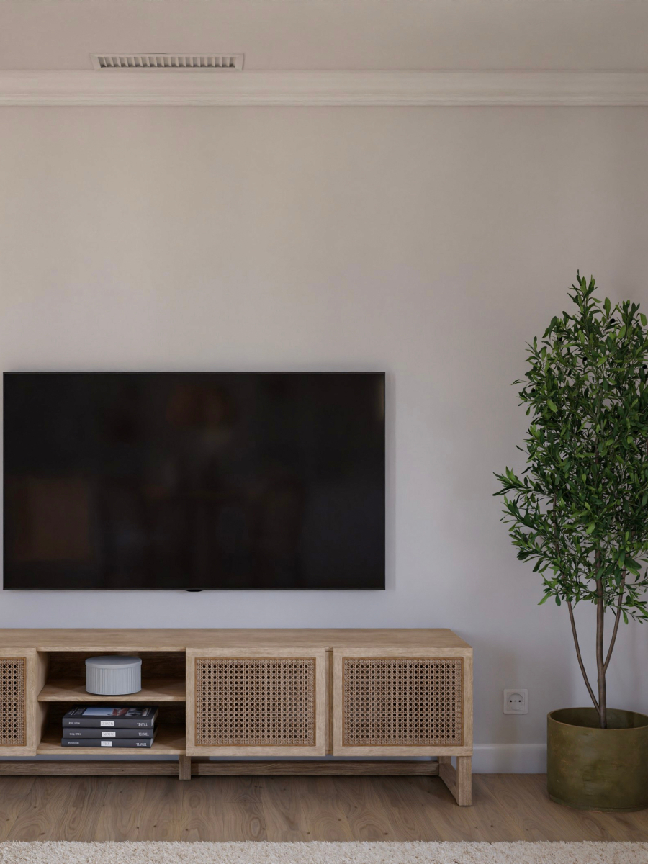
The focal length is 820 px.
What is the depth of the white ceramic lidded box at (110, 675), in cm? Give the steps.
Edge pixels: (85, 675), (141, 675)
Physical span ≈ 20.0 cm
Span in the image = 141 − 85 = 56 px
Depth = focal length × physical span / span in the image = 820 × 20.0 / 56 = 292.9 cm
